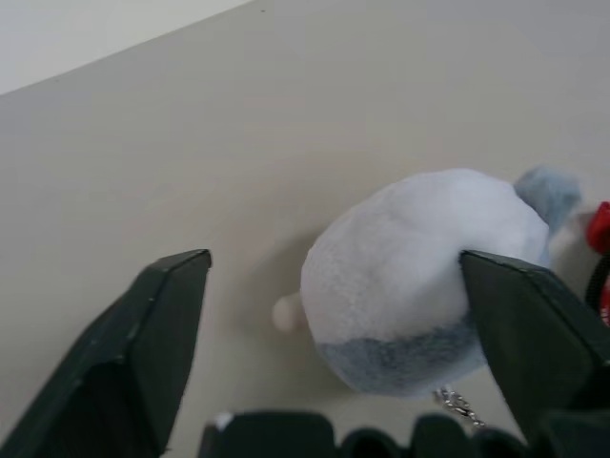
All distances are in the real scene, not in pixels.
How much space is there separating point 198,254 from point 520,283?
0.074 metres

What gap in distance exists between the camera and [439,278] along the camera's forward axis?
0.097m

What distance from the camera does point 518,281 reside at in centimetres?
7.5

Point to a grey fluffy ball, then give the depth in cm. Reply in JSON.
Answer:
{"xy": [419, 278], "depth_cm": 9.6}

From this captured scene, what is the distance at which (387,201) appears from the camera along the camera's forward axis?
0.373ft

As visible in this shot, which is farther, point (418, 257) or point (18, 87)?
point (18, 87)

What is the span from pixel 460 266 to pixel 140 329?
0.077 m

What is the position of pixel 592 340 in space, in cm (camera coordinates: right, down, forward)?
(4.7, 1.8, 6.1)

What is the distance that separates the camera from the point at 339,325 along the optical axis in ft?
0.344

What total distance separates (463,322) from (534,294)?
0.027m

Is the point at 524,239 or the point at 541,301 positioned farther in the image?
the point at 524,239

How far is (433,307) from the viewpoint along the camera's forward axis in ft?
0.316

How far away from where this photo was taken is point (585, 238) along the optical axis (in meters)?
0.162

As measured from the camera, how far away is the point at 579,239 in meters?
0.162

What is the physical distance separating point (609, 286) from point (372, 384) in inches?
4.35

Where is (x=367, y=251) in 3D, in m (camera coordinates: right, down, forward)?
(0.017, 0.006, 0.105)

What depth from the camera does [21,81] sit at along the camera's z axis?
0.300 m
